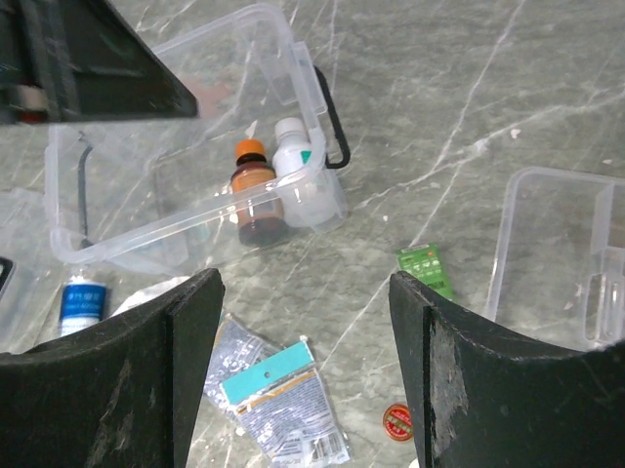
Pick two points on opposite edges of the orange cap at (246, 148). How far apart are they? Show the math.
Physical size ≈ 2.6 cm
Edges: (236, 150), (263, 145)
Size in the image = √((263 − 236)² + (150 − 145)²) = 27 px
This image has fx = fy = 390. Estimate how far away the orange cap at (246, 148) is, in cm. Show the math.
Distance = focal length × physical size / size in the image = 390 × 2.6 / 27 = 37.6 cm
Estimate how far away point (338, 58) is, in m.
0.419
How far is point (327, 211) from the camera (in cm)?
34.3
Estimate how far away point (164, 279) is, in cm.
37.1
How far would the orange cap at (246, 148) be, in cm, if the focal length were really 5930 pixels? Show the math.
Distance = focal length × physical size / size in the image = 5930 × 2.6 / 27 = 571.0 cm
